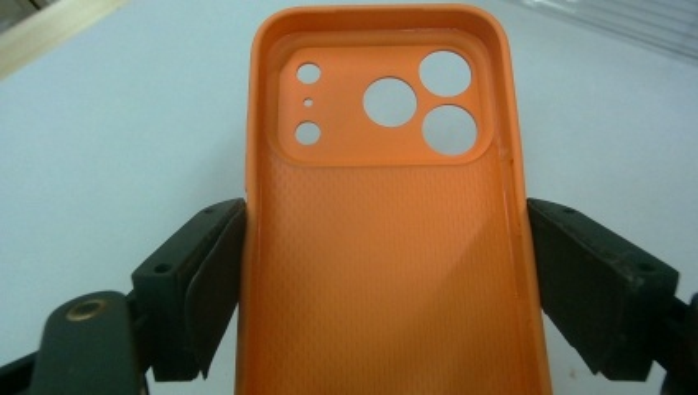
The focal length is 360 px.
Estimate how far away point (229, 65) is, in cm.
22.9
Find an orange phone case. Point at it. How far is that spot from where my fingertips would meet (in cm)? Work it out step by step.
Where the fingertips would meet: pixel (380, 221), depth ≈ 11.4 cm
Orange phone case: pixel (390, 308), depth ≈ 8.7 cm
Ahead = object depth - fingertip depth = 8.7 - 11.4 = -2.7 cm
Right of the fingertips ≈ 0.1 cm
Down from the fingertips ≈ 2.0 cm
Total distance = √(ahead² + right² + down²) = √((-2.7)² + 0.1² + 2.0²) = 3.4 cm
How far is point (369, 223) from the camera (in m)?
0.092
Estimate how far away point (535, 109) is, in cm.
19.0
